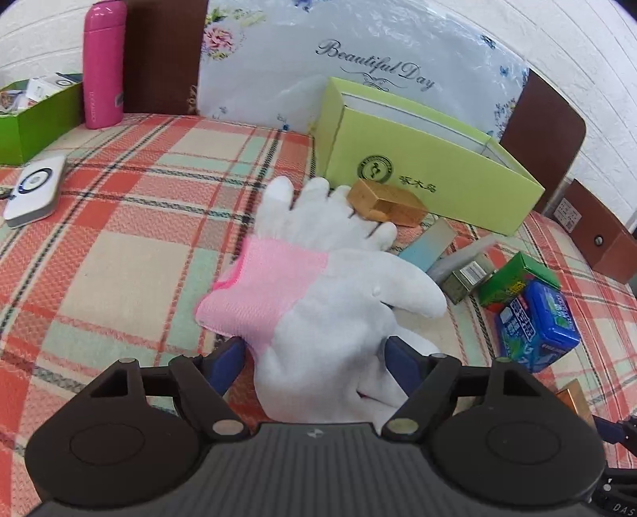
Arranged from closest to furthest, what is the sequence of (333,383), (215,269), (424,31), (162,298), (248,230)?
(333,383), (162,298), (215,269), (248,230), (424,31)

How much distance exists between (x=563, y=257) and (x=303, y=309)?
19.73 inches

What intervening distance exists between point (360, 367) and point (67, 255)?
0.211m

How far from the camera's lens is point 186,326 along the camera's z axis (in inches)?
6.33

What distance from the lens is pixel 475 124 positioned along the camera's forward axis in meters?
0.381

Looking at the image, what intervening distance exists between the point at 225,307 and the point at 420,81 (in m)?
0.400

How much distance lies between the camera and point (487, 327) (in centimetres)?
22.1

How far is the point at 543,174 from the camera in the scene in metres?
0.431

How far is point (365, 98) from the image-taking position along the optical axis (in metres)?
0.355

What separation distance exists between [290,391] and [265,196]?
0.157 metres

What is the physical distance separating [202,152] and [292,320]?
9.66 inches

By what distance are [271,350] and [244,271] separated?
0.188 feet

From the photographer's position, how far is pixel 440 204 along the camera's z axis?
309 millimetres

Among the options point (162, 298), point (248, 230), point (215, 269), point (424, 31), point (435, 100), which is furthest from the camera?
point (435, 100)

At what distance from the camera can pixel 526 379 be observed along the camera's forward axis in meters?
0.070

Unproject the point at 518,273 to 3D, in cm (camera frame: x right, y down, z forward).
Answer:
(16.5, 0.3, 19.9)

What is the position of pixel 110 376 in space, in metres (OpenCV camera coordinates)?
(-0.066, 0.034, 0.074)

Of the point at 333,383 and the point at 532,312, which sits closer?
the point at 333,383

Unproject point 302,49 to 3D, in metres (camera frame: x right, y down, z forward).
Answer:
(-0.015, -0.292, 0.313)

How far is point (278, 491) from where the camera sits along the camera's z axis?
41 mm

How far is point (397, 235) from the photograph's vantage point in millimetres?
272

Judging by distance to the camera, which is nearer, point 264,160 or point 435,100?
point 264,160

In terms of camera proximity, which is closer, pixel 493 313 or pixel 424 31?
pixel 493 313
